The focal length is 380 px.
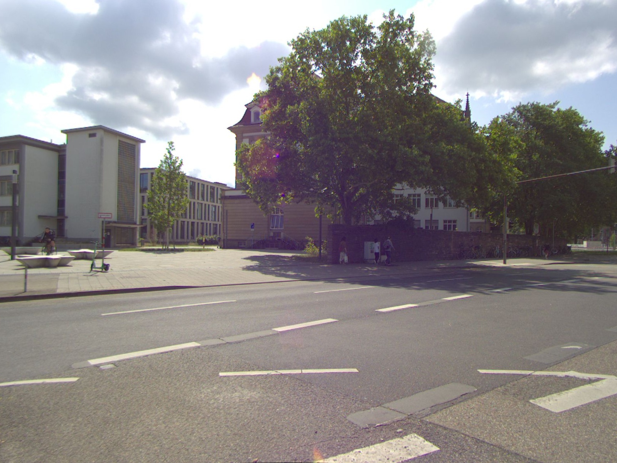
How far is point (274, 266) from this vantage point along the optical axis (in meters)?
18.9

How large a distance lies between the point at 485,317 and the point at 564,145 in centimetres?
4252

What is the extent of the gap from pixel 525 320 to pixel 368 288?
16.7 ft

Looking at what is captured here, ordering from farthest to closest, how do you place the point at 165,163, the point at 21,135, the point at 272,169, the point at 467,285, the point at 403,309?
the point at 21,135 → the point at 165,163 → the point at 272,169 → the point at 467,285 → the point at 403,309

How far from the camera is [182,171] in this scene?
111ft

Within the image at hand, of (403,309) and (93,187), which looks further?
(93,187)

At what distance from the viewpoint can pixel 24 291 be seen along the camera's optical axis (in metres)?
9.77

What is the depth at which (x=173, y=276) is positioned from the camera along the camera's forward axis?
46.0 ft

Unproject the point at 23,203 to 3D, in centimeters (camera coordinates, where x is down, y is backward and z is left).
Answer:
(-288, -3968, 3089)

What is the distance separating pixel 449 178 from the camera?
21153 mm

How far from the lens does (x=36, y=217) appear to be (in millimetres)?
40943

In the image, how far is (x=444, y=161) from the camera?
85.0ft

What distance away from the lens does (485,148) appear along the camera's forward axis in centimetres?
2241

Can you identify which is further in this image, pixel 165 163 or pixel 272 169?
pixel 165 163

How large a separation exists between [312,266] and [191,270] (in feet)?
20.6

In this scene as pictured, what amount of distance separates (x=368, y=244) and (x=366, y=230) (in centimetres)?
101

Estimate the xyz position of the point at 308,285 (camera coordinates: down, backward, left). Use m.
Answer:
(1.73, -12.57, 0.00)

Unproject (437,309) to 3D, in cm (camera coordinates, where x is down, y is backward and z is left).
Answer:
(160, -829, -276)

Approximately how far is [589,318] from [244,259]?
17.5 metres

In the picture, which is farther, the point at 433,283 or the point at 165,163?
the point at 165,163

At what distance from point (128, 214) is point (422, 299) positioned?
4370 centimetres

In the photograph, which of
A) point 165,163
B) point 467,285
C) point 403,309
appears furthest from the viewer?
point 165,163

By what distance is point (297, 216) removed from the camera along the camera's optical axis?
4258 centimetres
